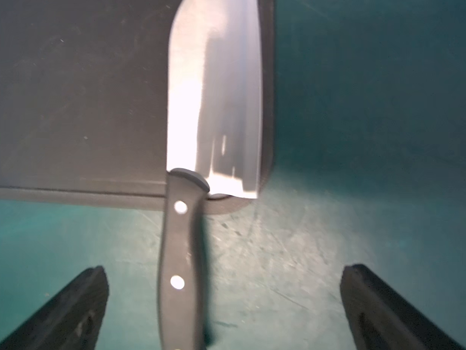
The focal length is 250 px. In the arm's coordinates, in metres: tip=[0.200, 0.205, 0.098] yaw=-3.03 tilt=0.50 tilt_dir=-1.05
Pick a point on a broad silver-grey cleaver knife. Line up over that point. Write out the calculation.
Broad silver-grey cleaver knife: pixel (215, 42)
Going straight down, the gripper lands at: (252, 220)
Gap right in the image ≈ -0.027 m
Gap up in the image ≈ 0.120 m
Image right, in the arm's axes = (cos(yaw), sin(yaw)) = (cos(-3.03), sin(-3.03)) = (-0.994, -0.111)
Image up, in the arm's axes = (-sin(yaw), cos(yaw)) = (0.111, -0.994)
Move = gap right × image right + gap up × image up = -0.027 × (-0.994, -0.111) + 0.120 × (0.111, -0.994) = (0.040, -0.116) m
Goal = tip + move = (0.200, 0.205) + (0.040, -0.116) = (0.240, 0.089) m
Distance to move = √(0.040² + (-0.116)²) = 0.123 m
Lined up before the move (within 0.02 m)? 0.123 ≥ 0.02, so no
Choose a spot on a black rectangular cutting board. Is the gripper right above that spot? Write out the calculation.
Black rectangular cutting board: pixel (58, 5)
Going straight down, the gripper lands at: (252, 220)
Gap right in the image ≈ -0.160 m
Gap up in the image ≈ 0.159 m
Image right, in the arm's axes = (cos(yaw), sin(yaw)) = (cos(-3.03), sin(-3.03)) = (-0.994, -0.111)
Image up, in the arm's axes = (-sin(yaw), cos(yaw)) = (0.111, -0.994)
Move = gap right × image right + gap up × image up = -0.160 × (-0.994, -0.111) + 0.159 × (0.111, -0.994) = (0.177, -0.140) m
Goal = tip + move = (0.200, 0.205) + (0.177, -0.140) = (0.377, 0.065) m
Distance to move = √(0.177² + (-0.140)²) = 0.226 m
Lined up (within 0.02 m)? 0.226 ≥ 0.02, so no
